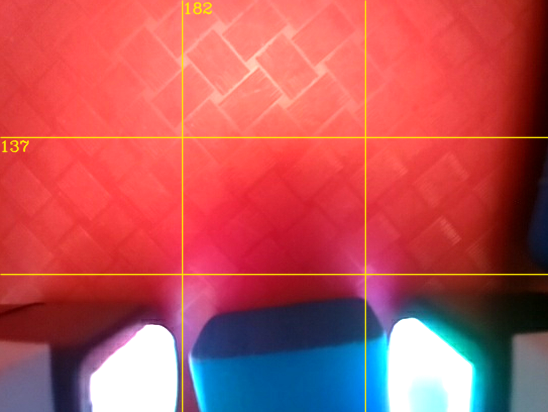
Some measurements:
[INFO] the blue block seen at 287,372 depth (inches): 2
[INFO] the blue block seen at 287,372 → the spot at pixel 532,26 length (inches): 3
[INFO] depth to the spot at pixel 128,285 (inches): 3
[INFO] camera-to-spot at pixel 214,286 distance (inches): 3
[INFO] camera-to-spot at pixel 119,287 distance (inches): 3
